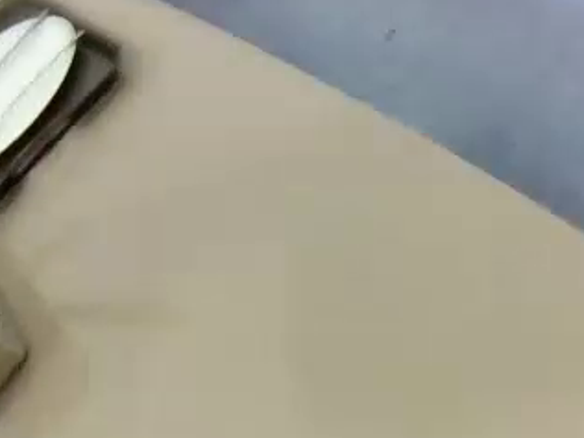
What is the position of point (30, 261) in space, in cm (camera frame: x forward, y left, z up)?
(63.9, 26.3, -3.7)

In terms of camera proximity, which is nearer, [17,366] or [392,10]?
[17,366]

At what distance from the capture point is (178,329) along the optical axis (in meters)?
0.529

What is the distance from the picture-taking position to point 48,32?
0.831m

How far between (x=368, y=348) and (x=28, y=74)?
58.4cm

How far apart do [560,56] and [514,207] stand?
132.0 cm

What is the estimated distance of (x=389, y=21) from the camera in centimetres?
188.7

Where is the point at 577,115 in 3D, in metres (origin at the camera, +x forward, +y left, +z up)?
(1.509, -0.682, 0.266)

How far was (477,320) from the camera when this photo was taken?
1.462 ft

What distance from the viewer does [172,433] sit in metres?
0.483

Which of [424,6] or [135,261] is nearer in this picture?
[135,261]

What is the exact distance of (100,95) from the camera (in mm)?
729

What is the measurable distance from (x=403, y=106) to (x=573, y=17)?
54.6 cm

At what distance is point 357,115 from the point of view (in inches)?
22.85

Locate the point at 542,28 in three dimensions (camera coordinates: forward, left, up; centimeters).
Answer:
(168.2, -66.4, 53.1)

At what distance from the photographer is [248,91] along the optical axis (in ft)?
2.120

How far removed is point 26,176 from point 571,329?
0.580 m

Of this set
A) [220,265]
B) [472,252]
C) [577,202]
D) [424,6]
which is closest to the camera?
[472,252]

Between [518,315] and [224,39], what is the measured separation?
43.7 cm

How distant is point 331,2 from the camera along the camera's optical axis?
2.018m

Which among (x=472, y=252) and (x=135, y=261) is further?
(x=135, y=261)

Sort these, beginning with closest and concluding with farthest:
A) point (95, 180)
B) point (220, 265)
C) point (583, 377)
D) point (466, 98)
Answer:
point (583, 377) < point (220, 265) < point (95, 180) < point (466, 98)

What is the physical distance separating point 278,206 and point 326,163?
0.178 feet
